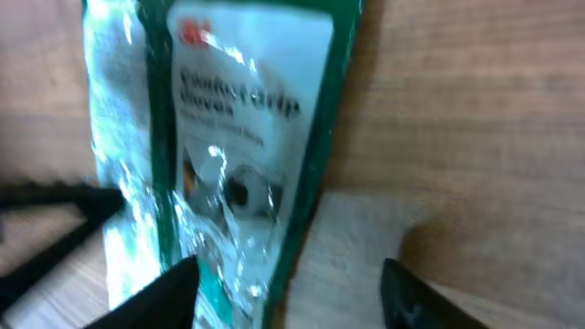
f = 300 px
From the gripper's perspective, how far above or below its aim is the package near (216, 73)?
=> 2.3 in up.
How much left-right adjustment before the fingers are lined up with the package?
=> 1.0 in to the left.
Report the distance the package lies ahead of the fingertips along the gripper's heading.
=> 1.2 in.
